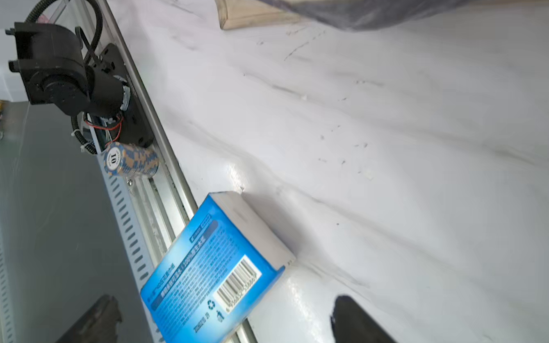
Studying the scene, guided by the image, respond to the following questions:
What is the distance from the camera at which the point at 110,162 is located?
0.31 meters

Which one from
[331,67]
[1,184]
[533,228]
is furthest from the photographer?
[1,184]

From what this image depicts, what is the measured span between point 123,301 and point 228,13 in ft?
1.29

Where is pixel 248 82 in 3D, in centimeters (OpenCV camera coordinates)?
(-3.4, -10.0, 32.7)

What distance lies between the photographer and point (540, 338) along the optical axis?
0.23 metres

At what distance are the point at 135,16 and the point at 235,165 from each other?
0.31 m

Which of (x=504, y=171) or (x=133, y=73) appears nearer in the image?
(x=504, y=171)

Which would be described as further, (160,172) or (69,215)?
(69,215)

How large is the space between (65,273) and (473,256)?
1.753ft

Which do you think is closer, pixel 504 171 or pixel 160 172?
pixel 504 171

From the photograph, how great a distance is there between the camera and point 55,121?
1.523 feet

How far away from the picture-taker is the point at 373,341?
0.08 m

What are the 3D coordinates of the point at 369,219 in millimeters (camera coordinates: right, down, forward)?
(82, 39, 273)

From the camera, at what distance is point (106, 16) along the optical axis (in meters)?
0.44

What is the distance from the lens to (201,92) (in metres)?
0.35

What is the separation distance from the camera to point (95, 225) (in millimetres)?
396

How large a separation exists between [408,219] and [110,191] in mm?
388

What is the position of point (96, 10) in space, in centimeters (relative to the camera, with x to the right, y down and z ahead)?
(-29.5, -24.9, 39.7)

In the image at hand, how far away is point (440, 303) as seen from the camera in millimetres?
252

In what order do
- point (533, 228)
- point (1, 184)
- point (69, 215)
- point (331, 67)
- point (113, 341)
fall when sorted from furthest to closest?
1. point (1, 184)
2. point (69, 215)
3. point (331, 67)
4. point (533, 228)
5. point (113, 341)

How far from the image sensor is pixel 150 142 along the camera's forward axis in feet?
1.20

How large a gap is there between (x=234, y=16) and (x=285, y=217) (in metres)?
0.24

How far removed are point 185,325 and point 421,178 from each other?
0.24 meters
